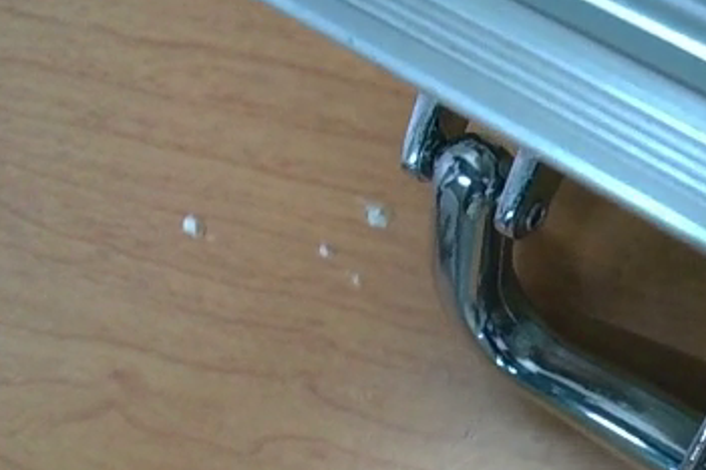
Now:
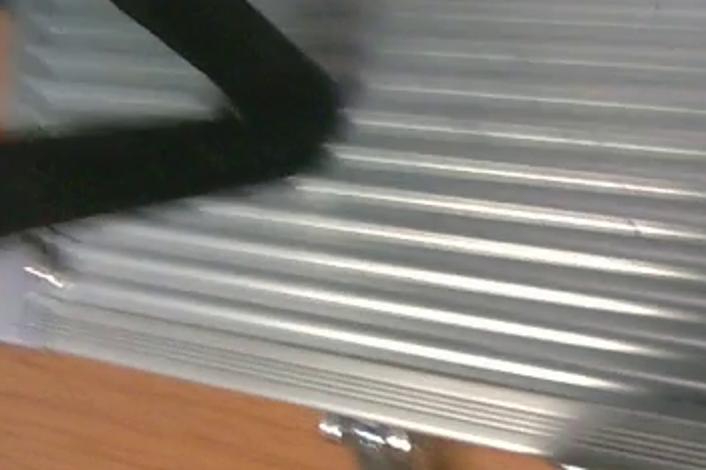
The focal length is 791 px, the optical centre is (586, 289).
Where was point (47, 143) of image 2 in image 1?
moved
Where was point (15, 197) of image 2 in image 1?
moved
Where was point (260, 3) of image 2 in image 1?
out of view
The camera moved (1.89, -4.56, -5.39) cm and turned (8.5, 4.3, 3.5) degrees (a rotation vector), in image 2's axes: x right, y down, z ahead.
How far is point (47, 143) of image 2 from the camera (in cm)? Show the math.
Match in image 1: it moved, so can't triangulate
Depth ≈ 8.1 cm
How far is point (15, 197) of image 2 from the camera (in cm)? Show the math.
Match in image 1: it moved, so can't triangulate
Depth ≈ 8.0 cm
